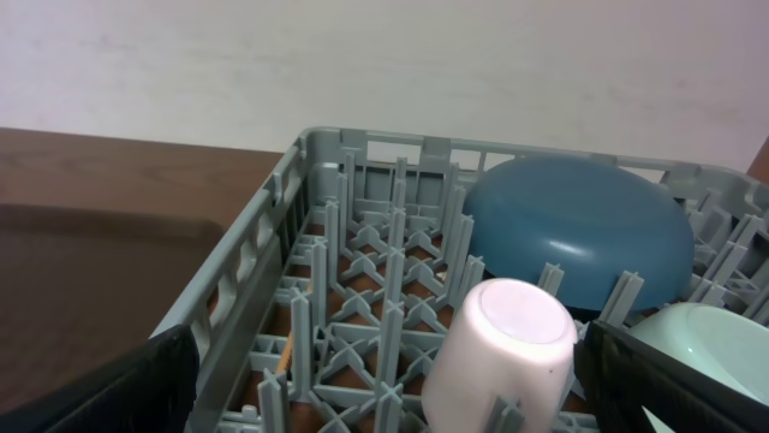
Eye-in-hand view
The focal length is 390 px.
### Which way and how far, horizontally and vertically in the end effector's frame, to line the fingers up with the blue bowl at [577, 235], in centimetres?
right 14.6, down 6.3

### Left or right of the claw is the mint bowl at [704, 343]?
right

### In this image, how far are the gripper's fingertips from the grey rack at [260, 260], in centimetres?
21.8

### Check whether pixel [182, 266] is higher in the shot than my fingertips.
yes

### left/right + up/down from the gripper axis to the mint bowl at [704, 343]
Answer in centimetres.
right 15.7, down 6.4

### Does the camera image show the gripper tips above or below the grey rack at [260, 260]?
below

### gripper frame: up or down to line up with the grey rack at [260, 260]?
down

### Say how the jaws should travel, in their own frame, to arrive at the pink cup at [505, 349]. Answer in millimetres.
right 57, down 60, forward 66

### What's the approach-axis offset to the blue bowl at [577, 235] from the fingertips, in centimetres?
18.7

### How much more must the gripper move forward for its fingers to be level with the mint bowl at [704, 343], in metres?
0.075

